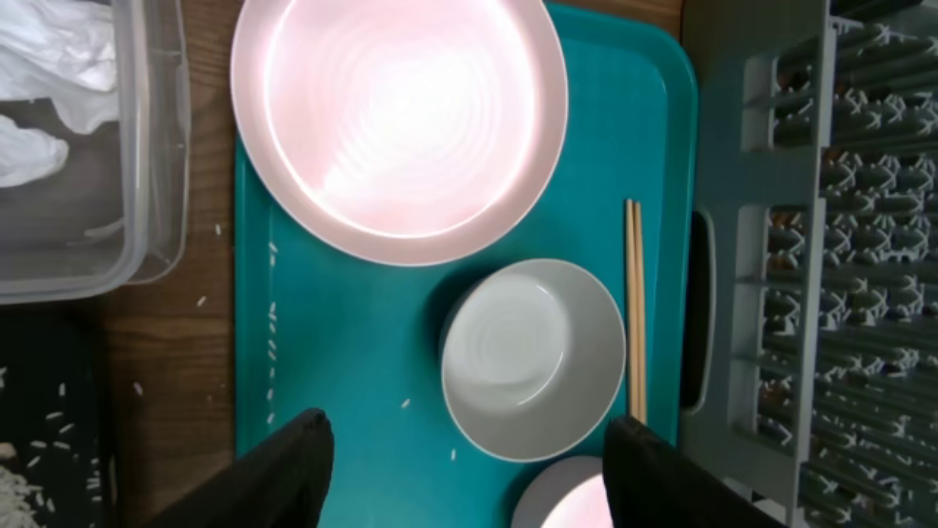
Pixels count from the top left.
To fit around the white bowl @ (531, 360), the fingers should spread 11.5 centimetres.
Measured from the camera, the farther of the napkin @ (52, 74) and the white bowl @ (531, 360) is the white bowl.
